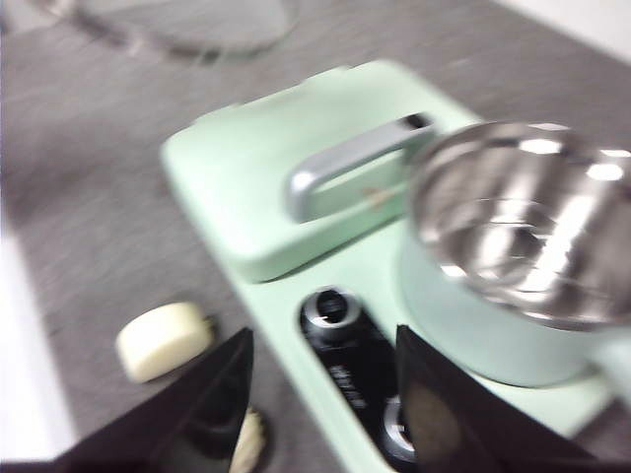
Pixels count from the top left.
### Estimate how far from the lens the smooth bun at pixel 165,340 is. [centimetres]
32.0

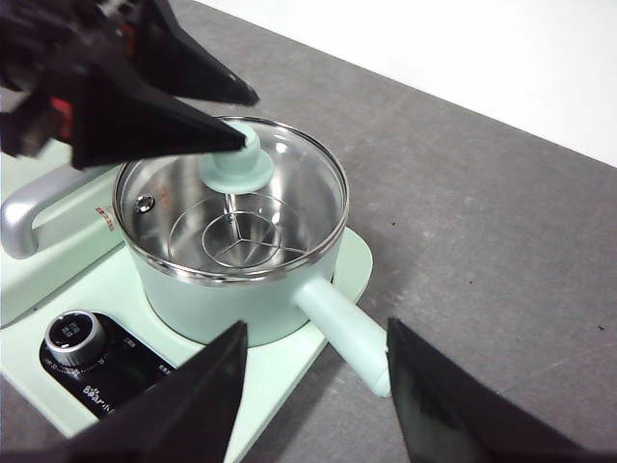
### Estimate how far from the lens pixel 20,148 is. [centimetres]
18.8

